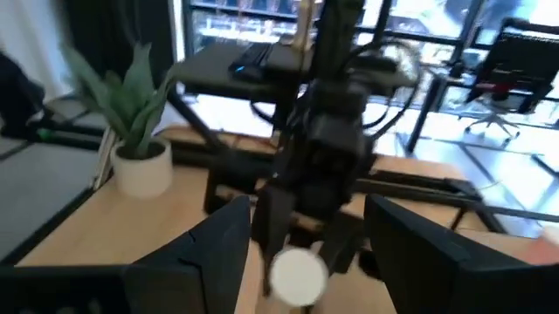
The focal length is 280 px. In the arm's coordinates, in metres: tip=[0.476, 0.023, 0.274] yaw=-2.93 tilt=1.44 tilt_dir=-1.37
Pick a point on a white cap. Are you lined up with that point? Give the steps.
White cap: pixel (298, 269)
Spot straight below the gripper: (293, 290)
Offset right in the picture ~ 0.002 m
Offset up in the picture ~ 0.008 m
Picture right, in the arm's axes = (cos(yaw), sin(yaw)) = (cos(-2.93), sin(-2.93)) = (-0.978, -0.210)
Picture up, in the arm's axes = (-sin(yaw), cos(yaw)) = (0.210, -0.978)
Move = offset right * picture right + offset up * picture up = 0.002 * (-0.978, -0.210) + 0.008 * (0.210, -0.978) = (0.000, -0.008) m
New position = tip + move = (0.476, 0.023) + (0.000, -0.008) = (0.476, 0.015) m
Distance to move = sqrt(0.000**2 + (-0.008)**2) = 0.008 m
Lined up (within 0.02 m)? 0.008 < 0.02, so yes
